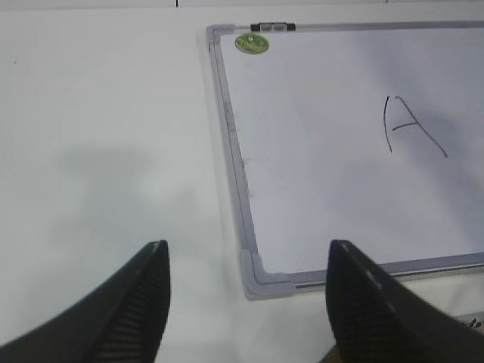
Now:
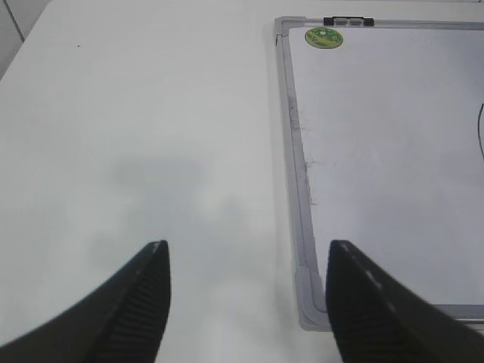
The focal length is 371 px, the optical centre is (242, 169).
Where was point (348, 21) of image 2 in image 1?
[272, 27]
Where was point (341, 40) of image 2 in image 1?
[267, 45]
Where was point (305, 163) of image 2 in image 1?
[242, 161]
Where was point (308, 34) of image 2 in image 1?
[237, 41]
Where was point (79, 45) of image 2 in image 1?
[17, 62]
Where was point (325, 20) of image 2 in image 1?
[252, 26]
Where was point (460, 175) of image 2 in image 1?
[368, 160]
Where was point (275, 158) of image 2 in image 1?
[216, 158]
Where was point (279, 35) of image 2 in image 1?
[211, 43]
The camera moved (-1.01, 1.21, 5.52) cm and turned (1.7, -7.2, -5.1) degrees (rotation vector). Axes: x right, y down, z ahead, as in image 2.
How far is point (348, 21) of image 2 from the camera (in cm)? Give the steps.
In image 1: (272, 27)
Lens distortion: small
Without the rotation = (272, 27) rotated by (-1.7, 7.2, 5.1) degrees = (331, 42)
Disparity in y = 42 - 21 = 21 px
Pixels from centre = 42 - 169 = -127 px
Depth = (focal length · move down - pixels from centre · move ahead) / disparity = (371 · 1.21 - (-127) · 5.52) / 21 = (448.91 - (-701.04)) / 21 = 1149.95 / 21 = 54.8 cm
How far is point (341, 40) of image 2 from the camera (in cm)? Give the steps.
In image 1: (267, 45)
Lens distortion: small
Without the rotation = (267, 45) rotated by (-1.7, 7.2, 5.1) degrees = (325, 60)
Disparity in y = 60 - 40 = 20 px
Pixels from centre = 60 - 169 = -109 px
Depth = (focal length · move down - pixels from centre · move ahead) / disparity = (371 · 1.21 - (-109) · 5.52) / 20 = (448.91 - (-601.68)) / 20 = 1050.59 / 20 = 52.5 cm
